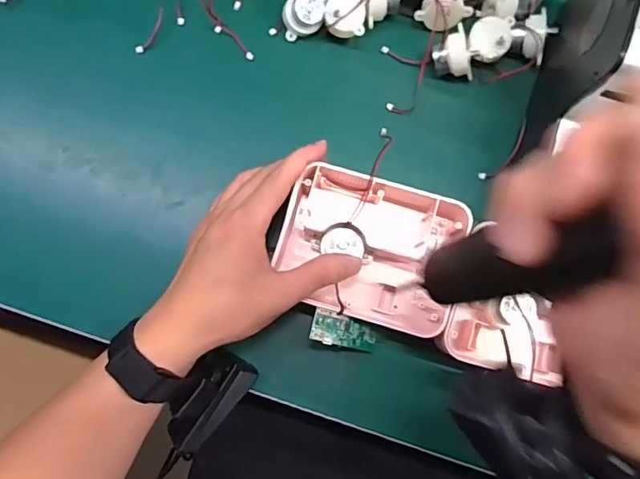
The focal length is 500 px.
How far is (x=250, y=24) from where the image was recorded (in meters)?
0.415

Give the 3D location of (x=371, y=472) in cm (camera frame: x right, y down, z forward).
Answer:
(4.6, 21.0, 45.0)

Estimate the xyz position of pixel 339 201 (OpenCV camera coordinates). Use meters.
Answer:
(0.015, -0.030, 0.392)

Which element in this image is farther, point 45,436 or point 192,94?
point 192,94

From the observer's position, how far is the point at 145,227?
0.396 m

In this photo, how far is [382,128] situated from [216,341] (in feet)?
0.691

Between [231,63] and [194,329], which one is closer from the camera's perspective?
[194,329]

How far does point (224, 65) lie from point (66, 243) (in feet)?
0.634

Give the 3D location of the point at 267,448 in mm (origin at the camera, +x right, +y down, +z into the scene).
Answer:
(-45, 179, 429)

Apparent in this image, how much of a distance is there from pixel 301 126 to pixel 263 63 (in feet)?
0.200

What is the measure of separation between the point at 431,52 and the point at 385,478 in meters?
0.366

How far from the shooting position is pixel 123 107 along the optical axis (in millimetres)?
407

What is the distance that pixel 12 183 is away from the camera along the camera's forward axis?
40.6cm

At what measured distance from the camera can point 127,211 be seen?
0.397 meters

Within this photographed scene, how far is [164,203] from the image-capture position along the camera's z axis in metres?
0.397

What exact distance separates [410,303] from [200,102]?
23.1 centimetres

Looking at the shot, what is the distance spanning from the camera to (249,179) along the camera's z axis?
0.366m

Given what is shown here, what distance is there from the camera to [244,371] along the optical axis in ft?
1.153

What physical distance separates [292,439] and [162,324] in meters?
0.184

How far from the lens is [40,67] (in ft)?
1.344

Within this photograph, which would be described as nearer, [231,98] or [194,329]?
[194,329]
